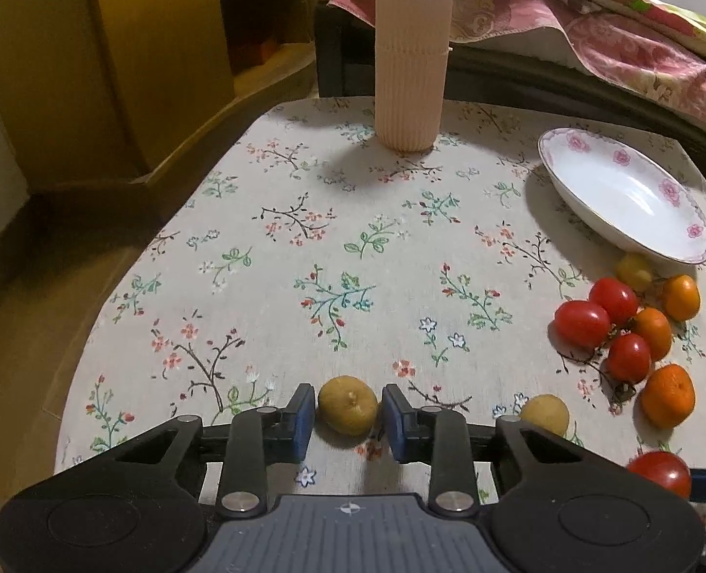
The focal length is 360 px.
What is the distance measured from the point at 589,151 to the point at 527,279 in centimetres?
19.9

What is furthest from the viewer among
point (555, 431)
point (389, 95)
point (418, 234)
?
point (389, 95)

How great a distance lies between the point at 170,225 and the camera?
24.8 centimetres

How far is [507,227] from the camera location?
0.245 meters

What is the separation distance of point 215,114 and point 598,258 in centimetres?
75.6

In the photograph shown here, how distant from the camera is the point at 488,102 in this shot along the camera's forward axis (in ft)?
1.072

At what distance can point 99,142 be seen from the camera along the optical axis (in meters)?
0.499

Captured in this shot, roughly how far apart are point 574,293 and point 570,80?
0.856 ft

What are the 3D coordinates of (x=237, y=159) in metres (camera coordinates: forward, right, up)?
(0.302, -0.103, 0.115)

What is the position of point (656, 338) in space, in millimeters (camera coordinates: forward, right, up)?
(155, 176, -27)

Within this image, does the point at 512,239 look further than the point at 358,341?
Yes

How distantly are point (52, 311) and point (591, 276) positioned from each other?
2.753 ft

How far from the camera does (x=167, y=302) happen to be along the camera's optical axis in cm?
20.1

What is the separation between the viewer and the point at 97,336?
7.44 inches

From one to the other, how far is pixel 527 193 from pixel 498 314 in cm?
13.3

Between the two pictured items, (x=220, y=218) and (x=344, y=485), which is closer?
(x=344, y=485)

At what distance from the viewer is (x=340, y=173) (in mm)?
284

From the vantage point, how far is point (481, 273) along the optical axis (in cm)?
21.6

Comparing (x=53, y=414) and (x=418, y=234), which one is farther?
(x=53, y=414)

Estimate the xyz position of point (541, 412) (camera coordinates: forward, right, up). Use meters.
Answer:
(0.141, 0.086, -0.055)

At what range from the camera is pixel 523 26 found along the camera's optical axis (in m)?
0.240

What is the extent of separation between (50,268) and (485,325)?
879 millimetres

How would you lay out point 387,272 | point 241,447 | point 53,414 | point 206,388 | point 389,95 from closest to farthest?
1. point 241,447
2. point 206,388
3. point 387,272
4. point 389,95
5. point 53,414
